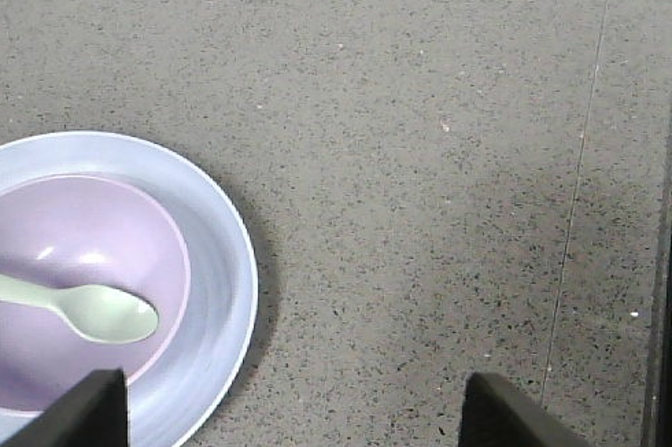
The lavender bowl at (62, 231) is the target; the vertical direction the mint-green spoon at (104, 314) needs to travel in the image is up.
To be horizontally centred in the photo, the mint-green spoon at (104, 314) would need to move right.
The lavender bowl at (62, 231) is out of line with the gripper, and to fix that it must be moved in the image to the right.
